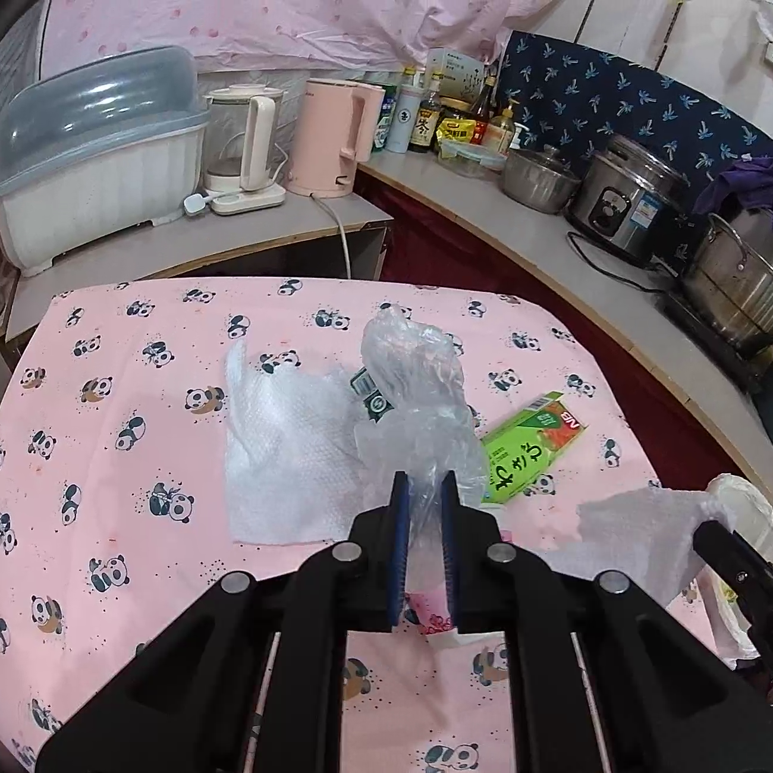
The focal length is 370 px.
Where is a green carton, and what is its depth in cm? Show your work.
Position in the image: (531, 443)
Opposite edges: (505, 422), (541, 474)
Apparent span = sqrt((541 - 505)**2 + (474 - 422)**2) = 63 px
Actual span ~ 5.3 cm
Depth = focal length * actual span / apparent span = 370 * 5.3 / 63 = 31.1 cm
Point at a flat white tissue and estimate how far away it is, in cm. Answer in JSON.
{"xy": [288, 458], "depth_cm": 25.0}
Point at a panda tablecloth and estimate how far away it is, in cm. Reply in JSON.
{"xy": [127, 536], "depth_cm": 17.0}
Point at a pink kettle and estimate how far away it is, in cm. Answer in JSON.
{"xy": [332, 137], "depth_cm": 54.8}
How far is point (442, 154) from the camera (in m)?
0.772
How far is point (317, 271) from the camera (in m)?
0.611
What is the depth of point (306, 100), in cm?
49.9
